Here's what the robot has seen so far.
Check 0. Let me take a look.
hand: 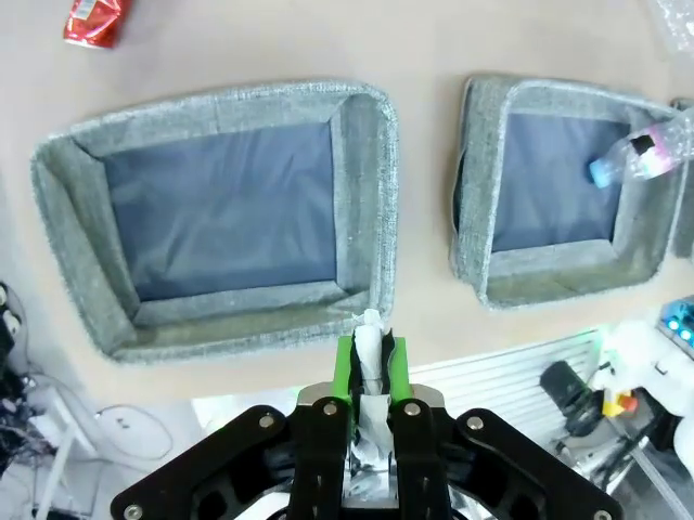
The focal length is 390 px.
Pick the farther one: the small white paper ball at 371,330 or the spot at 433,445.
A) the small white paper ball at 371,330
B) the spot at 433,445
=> A) the small white paper ball at 371,330
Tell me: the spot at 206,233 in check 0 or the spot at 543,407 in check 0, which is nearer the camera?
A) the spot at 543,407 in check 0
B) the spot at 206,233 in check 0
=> B) the spot at 206,233 in check 0
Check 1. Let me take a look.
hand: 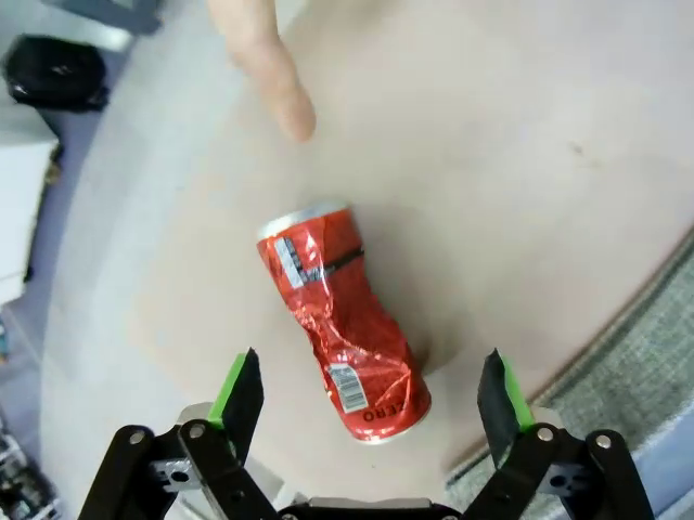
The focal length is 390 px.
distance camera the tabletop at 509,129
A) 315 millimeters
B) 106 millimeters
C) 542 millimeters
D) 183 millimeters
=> D) 183 millimeters
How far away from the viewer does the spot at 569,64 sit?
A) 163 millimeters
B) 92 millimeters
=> A) 163 millimeters
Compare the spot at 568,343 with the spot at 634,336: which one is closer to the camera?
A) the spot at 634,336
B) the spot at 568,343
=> A) the spot at 634,336
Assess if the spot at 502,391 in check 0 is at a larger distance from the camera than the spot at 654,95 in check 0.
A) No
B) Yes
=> B) Yes
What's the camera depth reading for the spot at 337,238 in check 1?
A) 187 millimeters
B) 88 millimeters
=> A) 187 millimeters
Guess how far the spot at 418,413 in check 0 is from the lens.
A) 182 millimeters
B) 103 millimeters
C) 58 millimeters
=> B) 103 millimeters
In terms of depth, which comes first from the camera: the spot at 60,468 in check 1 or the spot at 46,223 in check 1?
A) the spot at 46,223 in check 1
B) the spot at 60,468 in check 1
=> A) the spot at 46,223 in check 1
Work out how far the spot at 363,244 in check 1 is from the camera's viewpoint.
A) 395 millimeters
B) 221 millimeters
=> B) 221 millimeters
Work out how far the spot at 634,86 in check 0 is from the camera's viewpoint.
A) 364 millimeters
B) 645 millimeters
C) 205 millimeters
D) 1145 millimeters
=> A) 364 millimeters
